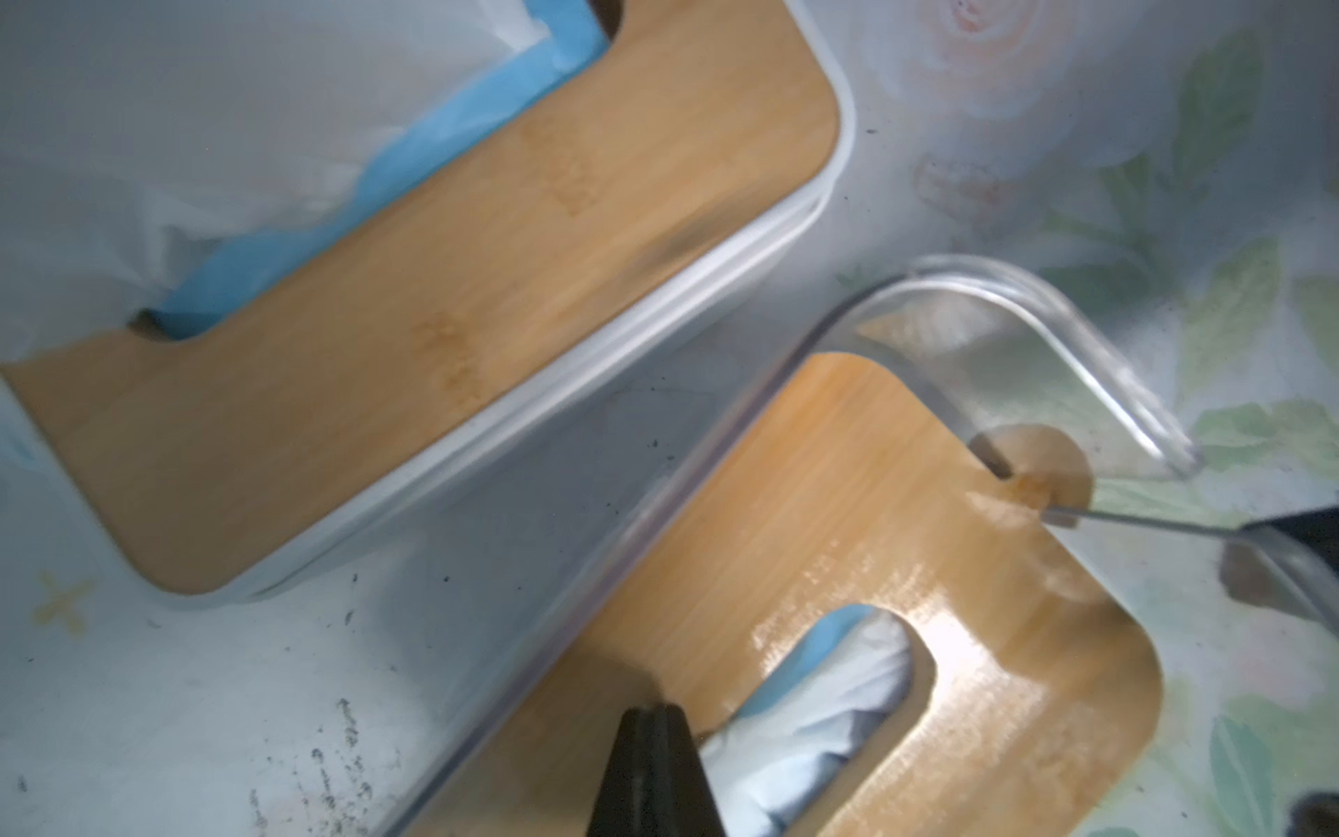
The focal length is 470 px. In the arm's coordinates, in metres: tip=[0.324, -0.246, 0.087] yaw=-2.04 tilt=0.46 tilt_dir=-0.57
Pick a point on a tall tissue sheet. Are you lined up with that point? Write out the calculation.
Tall tissue sheet: at (118, 181)
Spot straight below the gripper: (654, 710)
Gap right in the image ≈ -0.091 m
Gap up in the image ≈ 0.094 m
Image right, in the arm's axes = (cos(yaw), sin(yaw)) = (cos(-2.04), sin(-2.04)) = (-0.452, -0.892)
Image up, in the arm's axes = (-sin(yaw), cos(yaw)) = (0.892, -0.452)
Move = gap right * image right + gap up * image up = -0.091 * (-0.452, -0.892) + 0.094 * (0.892, -0.452) = (0.125, 0.039) m
Goal = tip + move = (0.324, -0.246) + (0.125, 0.039) = (0.449, -0.207) m
Length of the move = sqrt(0.125^2 + 0.039^2) = 0.131 m
Lined up (within 0.02 m)? 0.131 >= 0.02, so no
